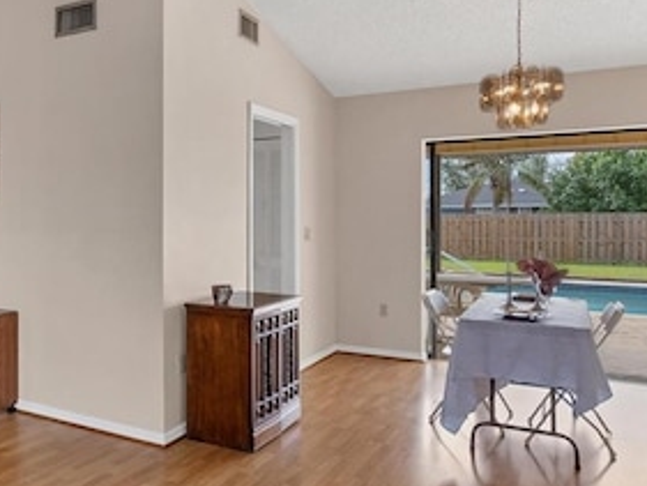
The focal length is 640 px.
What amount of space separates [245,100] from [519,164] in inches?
165

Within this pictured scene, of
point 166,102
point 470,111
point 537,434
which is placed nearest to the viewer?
point 166,102

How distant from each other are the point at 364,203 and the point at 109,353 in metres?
3.31

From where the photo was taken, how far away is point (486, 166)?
23.4 feet

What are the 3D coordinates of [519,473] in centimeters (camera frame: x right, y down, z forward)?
(97, 121, 371)

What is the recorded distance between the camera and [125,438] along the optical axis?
3.71 meters

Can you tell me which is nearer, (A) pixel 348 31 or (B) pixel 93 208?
(B) pixel 93 208

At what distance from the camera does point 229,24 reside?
434cm

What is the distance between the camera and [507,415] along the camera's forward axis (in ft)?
15.2

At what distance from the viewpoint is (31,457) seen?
331 cm

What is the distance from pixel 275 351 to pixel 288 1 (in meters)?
2.54

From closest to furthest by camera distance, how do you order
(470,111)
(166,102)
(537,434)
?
(166,102) → (537,434) → (470,111)

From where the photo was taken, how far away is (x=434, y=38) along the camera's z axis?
17.1 ft

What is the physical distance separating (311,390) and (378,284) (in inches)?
63.0

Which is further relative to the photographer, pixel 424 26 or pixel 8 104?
pixel 424 26

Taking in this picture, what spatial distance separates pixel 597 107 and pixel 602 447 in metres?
2.82

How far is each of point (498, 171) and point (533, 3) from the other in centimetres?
284

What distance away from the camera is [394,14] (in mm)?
4841

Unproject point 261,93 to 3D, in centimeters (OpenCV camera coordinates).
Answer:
(-50, -115, 483)

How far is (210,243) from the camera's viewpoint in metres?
4.14

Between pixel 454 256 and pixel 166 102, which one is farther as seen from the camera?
pixel 454 256

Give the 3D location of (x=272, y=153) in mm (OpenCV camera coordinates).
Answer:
(-486, -801, 5633)

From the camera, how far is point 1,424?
148 inches
